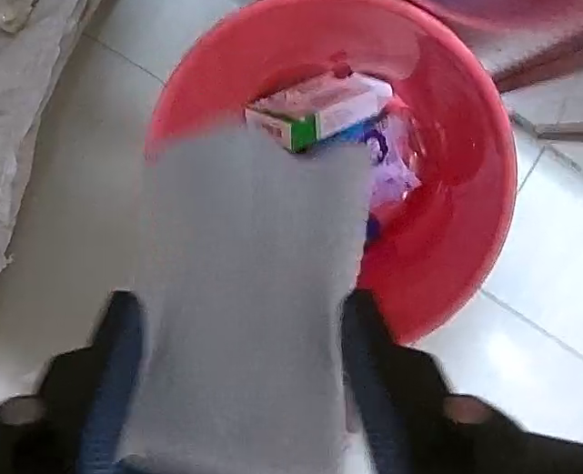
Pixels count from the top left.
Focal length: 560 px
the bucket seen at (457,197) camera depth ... 15.6 in
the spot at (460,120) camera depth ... 13.9 in
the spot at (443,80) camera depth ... 13.2 in
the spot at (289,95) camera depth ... 17.4 in
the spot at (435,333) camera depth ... 21.7 in
